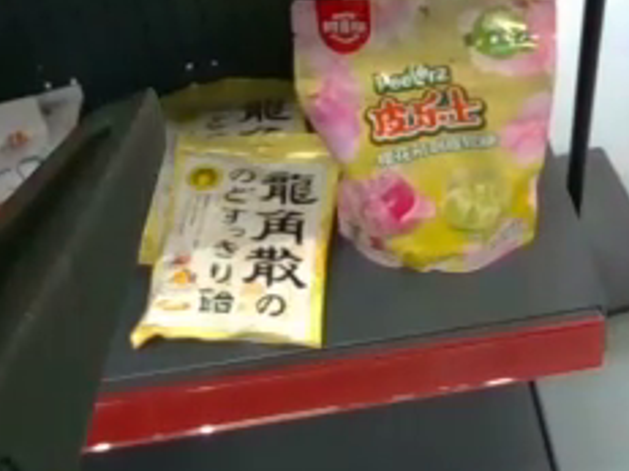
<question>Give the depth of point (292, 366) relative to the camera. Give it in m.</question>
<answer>0.637m</answer>
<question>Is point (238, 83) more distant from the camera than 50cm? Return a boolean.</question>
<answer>true</answer>
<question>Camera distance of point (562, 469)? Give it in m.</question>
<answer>1.041m</answer>
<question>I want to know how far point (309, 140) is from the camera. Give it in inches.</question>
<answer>29.2in</answer>
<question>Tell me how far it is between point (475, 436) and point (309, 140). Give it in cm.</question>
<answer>44.8cm</answer>
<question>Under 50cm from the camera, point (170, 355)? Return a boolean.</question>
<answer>false</answer>
